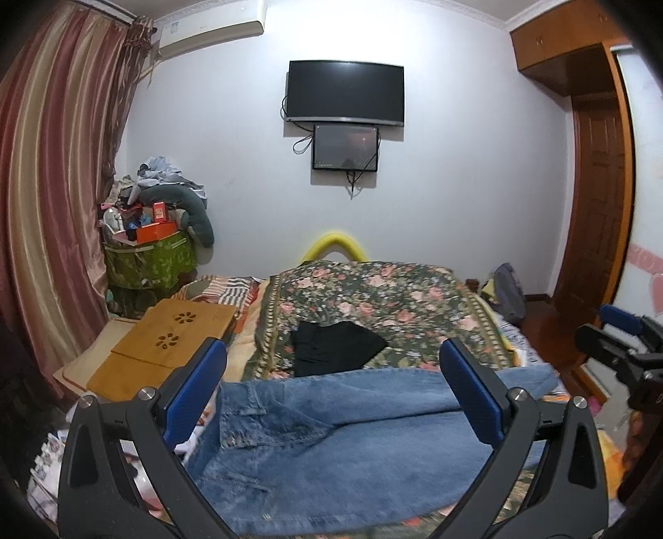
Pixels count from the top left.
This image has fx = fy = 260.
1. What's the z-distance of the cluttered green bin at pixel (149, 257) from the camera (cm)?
120.6cm.
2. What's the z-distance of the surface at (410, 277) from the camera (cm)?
89.7cm.
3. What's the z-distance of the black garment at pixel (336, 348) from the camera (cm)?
64.4cm.
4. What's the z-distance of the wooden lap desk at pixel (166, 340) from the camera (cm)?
61.9cm.
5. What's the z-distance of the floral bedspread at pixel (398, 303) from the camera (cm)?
81.1cm.
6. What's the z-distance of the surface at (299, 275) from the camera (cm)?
94.5cm.
